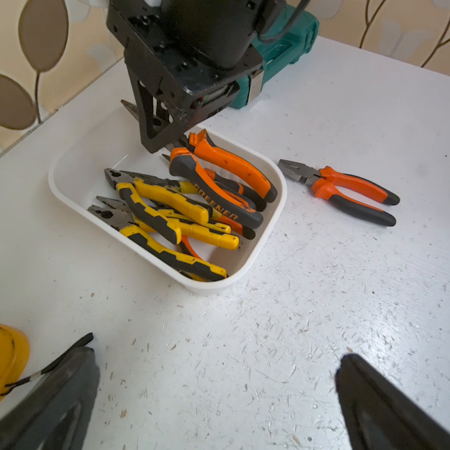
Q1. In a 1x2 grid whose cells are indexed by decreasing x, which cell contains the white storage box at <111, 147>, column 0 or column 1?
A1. column 1

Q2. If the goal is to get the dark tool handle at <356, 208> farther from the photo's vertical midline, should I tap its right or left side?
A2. left

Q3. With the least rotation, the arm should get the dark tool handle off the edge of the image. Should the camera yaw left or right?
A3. left

